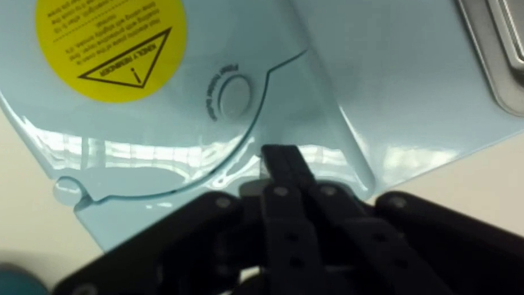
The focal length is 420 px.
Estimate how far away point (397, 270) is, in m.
0.087
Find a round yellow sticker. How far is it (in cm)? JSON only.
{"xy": [111, 17], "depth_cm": 18.0}
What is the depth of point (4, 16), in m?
0.185
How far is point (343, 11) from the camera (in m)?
0.172
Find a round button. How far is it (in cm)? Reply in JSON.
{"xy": [235, 93], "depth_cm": 18.5}
